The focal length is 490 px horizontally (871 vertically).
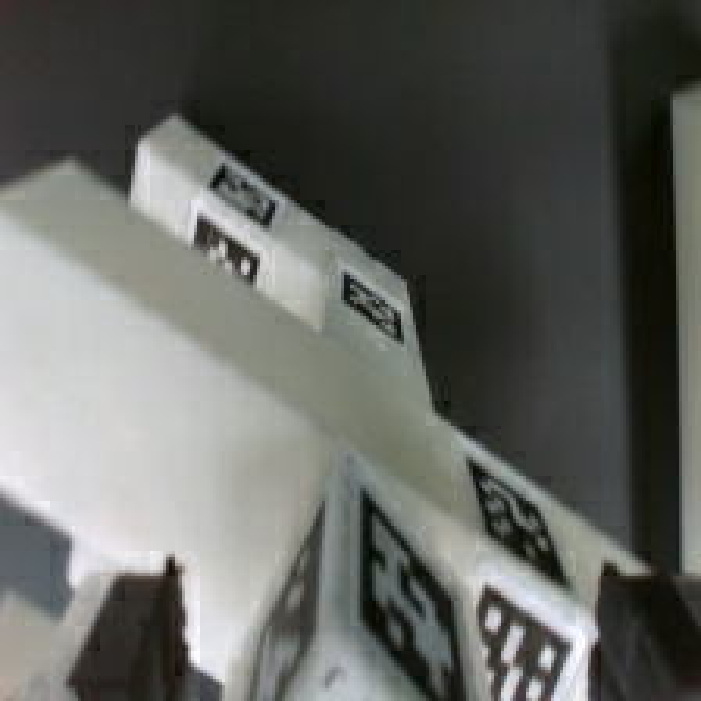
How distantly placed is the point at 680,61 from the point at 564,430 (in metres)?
0.085

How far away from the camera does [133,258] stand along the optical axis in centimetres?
10.1

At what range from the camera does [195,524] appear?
0.098m

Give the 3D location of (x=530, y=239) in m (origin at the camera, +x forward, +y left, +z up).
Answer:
(0.184, -0.065, 0.022)

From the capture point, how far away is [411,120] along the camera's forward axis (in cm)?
17.6

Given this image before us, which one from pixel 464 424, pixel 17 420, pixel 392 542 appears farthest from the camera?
pixel 464 424

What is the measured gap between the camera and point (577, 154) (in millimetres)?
179

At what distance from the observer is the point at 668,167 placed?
0.180 meters

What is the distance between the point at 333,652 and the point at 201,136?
139mm

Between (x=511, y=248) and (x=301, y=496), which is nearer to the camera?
(x=301, y=496)

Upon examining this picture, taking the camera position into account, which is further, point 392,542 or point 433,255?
point 433,255

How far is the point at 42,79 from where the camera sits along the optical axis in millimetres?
172

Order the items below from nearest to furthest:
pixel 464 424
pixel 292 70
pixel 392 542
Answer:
pixel 392 542 < pixel 292 70 < pixel 464 424

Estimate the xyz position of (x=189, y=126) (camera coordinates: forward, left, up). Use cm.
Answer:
(17.3, 5.8, 4.3)

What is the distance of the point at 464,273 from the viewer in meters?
0.186

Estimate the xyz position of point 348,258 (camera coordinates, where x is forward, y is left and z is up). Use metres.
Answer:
(0.171, 0.002, 0.017)

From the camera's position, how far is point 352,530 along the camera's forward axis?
7.1cm

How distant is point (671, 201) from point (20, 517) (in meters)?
0.261

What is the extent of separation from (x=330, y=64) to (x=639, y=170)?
0.114m

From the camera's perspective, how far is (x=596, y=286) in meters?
0.188

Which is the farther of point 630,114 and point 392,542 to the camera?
point 630,114

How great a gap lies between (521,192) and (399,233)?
0.045 metres

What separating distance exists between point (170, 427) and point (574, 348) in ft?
0.509
